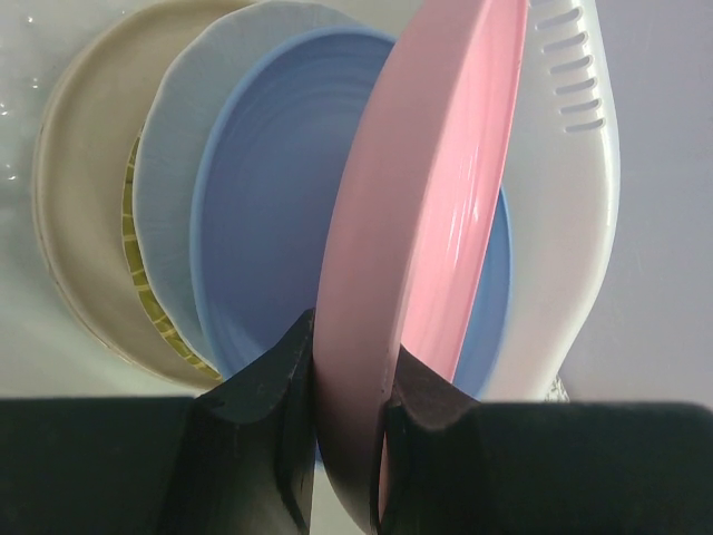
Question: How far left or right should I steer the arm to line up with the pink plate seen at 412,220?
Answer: Right by 1.3cm

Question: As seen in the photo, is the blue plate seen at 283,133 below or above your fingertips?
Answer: Above

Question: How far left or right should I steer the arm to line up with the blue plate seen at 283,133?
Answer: Left by 2.3cm

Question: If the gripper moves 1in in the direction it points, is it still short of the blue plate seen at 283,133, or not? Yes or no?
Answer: Yes

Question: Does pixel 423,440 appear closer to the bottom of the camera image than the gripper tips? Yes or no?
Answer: Yes

